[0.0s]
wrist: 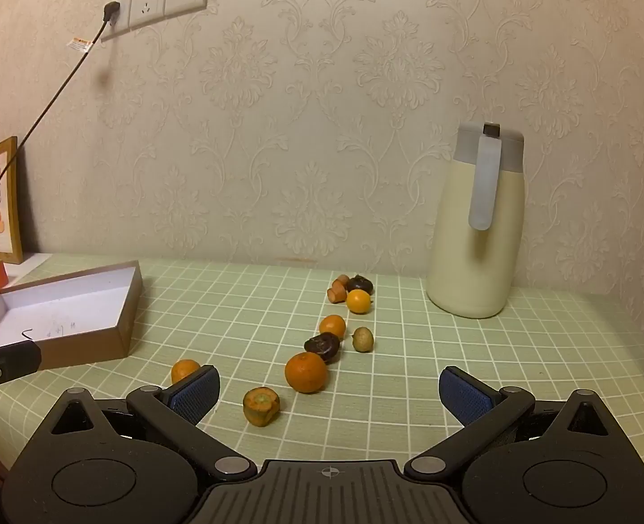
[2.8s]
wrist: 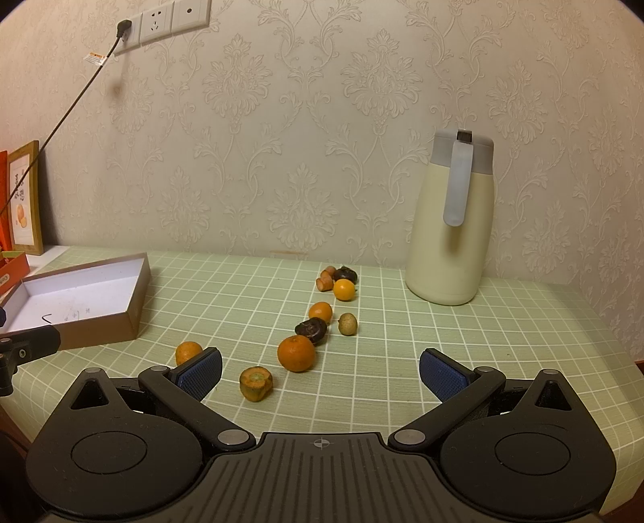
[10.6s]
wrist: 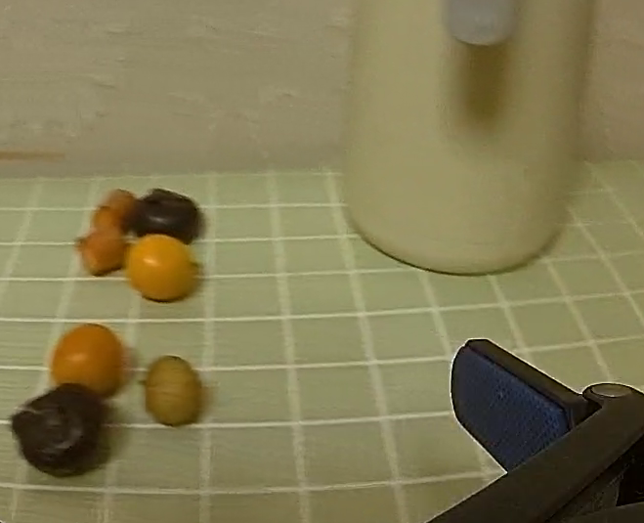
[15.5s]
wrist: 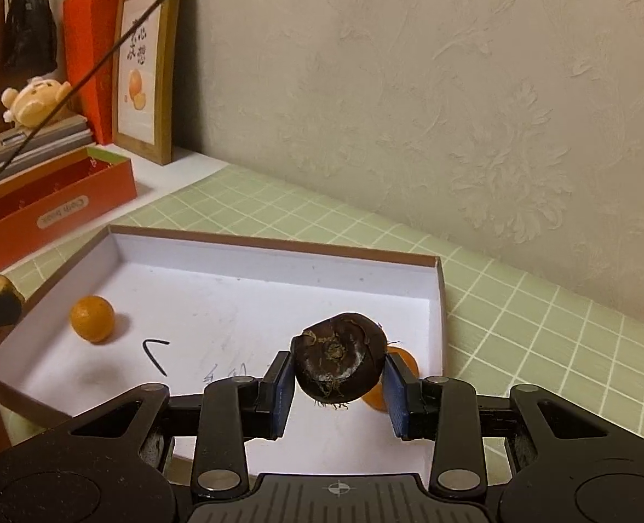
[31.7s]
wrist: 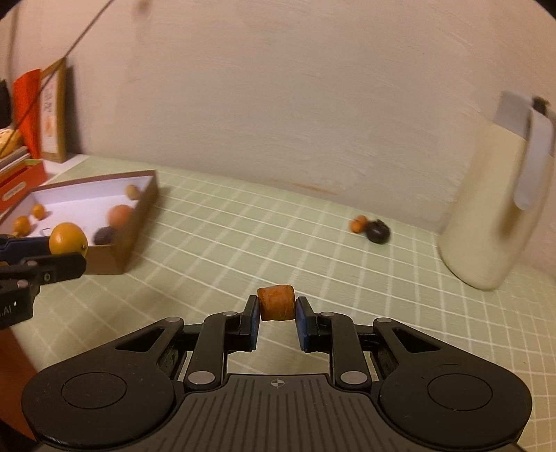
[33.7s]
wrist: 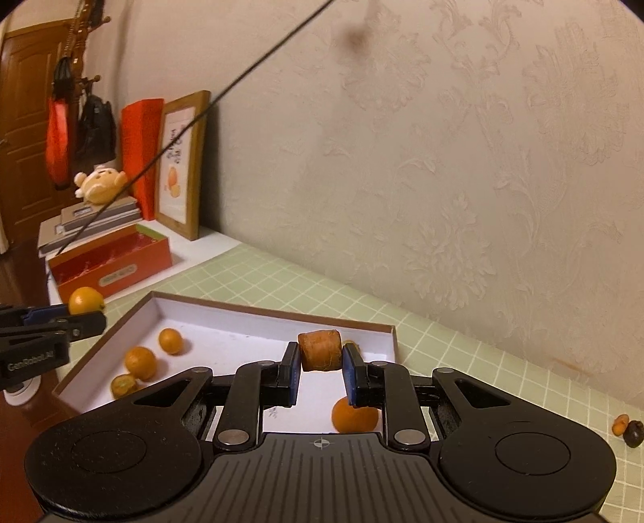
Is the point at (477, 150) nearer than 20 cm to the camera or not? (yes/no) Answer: No.
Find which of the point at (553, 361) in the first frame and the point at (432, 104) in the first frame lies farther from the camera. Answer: The point at (432, 104) in the first frame.
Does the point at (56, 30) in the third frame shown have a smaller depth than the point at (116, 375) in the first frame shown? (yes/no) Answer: No.
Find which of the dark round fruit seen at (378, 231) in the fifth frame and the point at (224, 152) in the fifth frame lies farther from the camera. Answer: The point at (224, 152) in the fifth frame.
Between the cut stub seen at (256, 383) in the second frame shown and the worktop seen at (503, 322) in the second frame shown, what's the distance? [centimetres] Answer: 38.5 cm.
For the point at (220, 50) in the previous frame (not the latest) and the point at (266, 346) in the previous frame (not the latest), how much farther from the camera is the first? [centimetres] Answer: 14.5 cm.
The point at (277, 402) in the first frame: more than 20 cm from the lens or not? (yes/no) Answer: Yes.
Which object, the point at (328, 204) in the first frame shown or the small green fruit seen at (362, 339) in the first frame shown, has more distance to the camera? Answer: The point at (328, 204) in the first frame shown.
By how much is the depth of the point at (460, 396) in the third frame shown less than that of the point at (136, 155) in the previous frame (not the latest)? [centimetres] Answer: 43.7 cm.
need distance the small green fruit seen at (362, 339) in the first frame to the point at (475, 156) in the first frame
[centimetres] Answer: 26.8 cm.
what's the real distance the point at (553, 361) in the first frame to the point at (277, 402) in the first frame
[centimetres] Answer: 35.5 cm.
